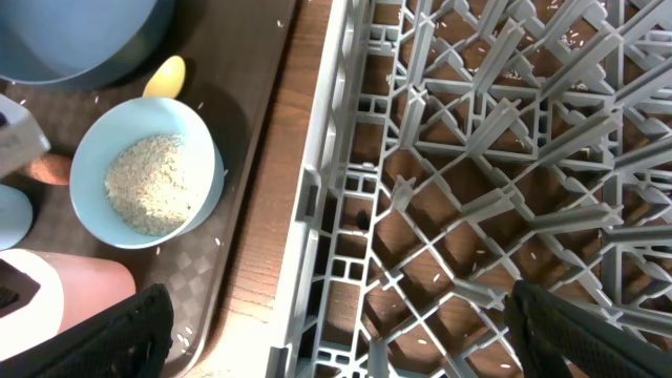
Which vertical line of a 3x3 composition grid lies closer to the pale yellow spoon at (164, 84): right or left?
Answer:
left
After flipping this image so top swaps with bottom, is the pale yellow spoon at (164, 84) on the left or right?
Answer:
left
